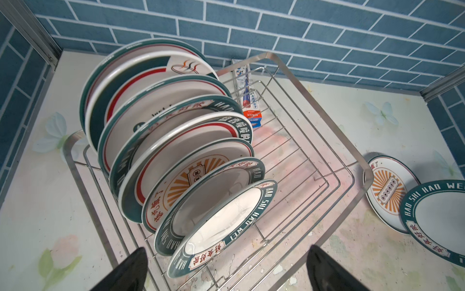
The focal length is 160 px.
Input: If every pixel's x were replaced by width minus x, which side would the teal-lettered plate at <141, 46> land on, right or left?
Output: Right.
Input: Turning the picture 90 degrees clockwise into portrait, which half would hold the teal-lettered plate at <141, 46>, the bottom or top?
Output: Top.
